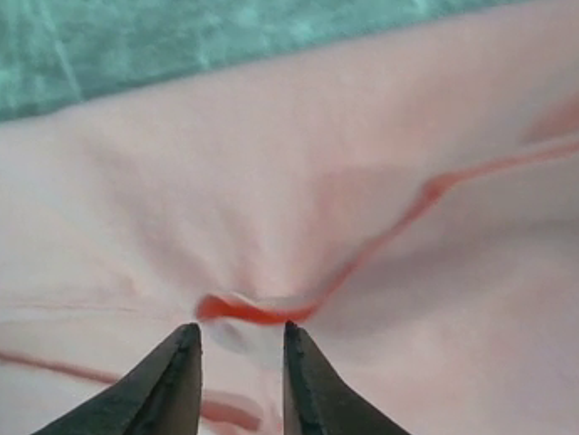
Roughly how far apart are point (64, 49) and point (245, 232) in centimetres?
10.3

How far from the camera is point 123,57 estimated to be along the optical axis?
0.780 feet

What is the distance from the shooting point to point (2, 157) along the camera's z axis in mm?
292

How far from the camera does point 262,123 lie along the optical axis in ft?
0.696

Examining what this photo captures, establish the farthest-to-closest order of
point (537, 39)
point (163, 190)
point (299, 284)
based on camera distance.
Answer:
point (163, 190) → point (299, 284) → point (537, 39)

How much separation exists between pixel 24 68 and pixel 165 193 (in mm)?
86

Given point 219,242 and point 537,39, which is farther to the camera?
point 219,242

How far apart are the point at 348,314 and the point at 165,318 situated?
85 mm

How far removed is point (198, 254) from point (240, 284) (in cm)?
2.1

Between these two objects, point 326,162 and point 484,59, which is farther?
point 326,162

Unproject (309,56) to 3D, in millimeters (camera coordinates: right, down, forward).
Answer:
(6, -47, 197)

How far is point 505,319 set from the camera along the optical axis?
0.609 feet

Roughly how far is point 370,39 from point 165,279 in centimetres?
12.4

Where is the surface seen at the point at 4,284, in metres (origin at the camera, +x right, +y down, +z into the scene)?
(-0.143, 0.034, 0.322)

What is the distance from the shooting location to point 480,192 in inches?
7.09

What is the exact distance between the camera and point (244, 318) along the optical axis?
237 millimetres

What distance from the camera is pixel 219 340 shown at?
0.813 ft

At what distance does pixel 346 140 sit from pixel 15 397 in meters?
0.254

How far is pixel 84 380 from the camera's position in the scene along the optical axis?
30.6 cm

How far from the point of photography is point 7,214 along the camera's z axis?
303 millimetres

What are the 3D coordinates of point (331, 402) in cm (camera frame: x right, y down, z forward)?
(0.6, 2.7, 9.6)

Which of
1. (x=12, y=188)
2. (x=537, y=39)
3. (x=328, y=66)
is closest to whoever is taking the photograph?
(x=537, y=39)

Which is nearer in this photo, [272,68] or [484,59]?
[484,59]
